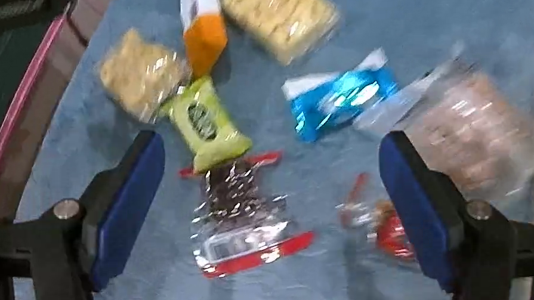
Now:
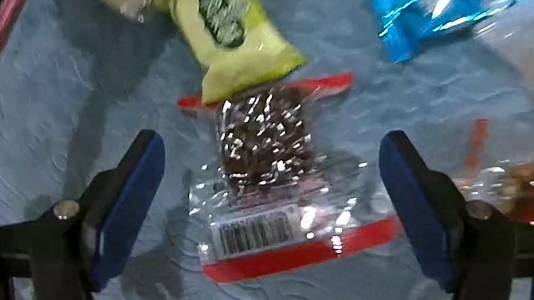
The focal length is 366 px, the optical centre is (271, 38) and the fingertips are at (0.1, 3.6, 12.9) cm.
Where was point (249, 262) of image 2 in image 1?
[228, 264]
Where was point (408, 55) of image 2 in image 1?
[313, 139]
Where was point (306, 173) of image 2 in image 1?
[257, 209]
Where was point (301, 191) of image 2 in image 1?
[255, 219]
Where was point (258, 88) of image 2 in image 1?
[226, 163]
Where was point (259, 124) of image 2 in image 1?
[228, 182]
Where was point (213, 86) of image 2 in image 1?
[199, 163]
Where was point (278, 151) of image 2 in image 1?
[240, 196]
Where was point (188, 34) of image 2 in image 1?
[183, 131]
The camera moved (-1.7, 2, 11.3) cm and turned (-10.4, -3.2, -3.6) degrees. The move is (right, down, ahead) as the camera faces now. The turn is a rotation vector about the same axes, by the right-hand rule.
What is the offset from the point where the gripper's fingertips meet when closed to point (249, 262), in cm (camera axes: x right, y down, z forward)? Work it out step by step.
Match in image 1: (228, 264)
Lens distortion: too large to triangulate
Estimated depth ≈ 13.5 cm
Right of the camera ≈ -1.0 cm
Down from the camera ≈ 9.6 cm
Offset = (right, down, depth) − fingertips = (-1.0, 9.6, 13.5) − (0.1, 3.6, 12.9) = (-1.1, 6.0, 0.6) cm
Would closing now pinch that exact spot? no
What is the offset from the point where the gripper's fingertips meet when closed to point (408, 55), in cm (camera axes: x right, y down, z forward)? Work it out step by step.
Match in image 1: (313, 139)
Lens distortion: too large to triangulate
Estimated depth ≈ 14.7 cm
Right of the camera ≈ 5.8 cm
Down from the camera ≈ 0.7 cm
Offset = (right, down, depth) − fingertips = (5.8, 0.7, 14.7) − (0.1, 3.6, 12.9) = (5.7, -2.9, 1.8) cm
Would closing now pinch that exact spot? no
